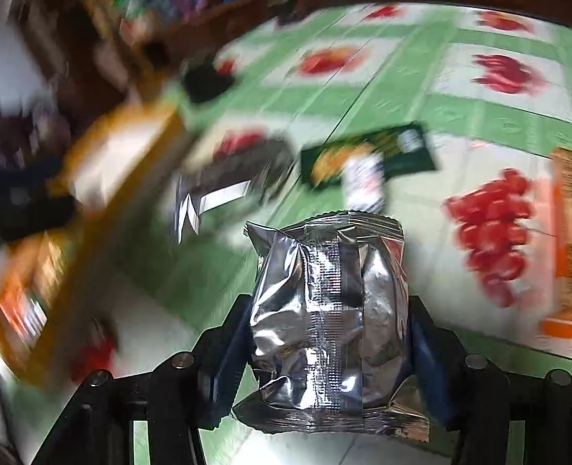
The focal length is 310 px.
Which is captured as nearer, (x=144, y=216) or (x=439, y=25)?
(x=144, y=216)

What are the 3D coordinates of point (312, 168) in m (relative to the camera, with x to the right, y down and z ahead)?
(0.018, -0.044, 0.209)

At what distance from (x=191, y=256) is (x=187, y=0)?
1.670 metres

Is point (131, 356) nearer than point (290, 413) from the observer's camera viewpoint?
No

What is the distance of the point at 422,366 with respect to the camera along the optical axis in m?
0.084

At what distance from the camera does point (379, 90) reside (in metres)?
0.253

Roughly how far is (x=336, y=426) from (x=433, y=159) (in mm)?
170

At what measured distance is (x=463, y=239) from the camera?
0.479ft

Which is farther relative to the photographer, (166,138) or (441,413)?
(166,138)

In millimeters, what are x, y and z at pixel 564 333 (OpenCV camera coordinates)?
(129, 51, 93)

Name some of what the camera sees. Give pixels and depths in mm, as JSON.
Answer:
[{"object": "silver foil snack bag", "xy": [331, 315], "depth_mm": 99}]

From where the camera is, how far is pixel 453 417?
0.197 feet

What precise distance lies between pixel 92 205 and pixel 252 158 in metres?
0.155

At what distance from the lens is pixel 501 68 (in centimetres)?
22.2

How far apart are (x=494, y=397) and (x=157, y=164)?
0.953 feet

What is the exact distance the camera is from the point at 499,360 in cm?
10.6

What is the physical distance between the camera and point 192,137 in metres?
0.302

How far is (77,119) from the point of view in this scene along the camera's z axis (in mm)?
3344
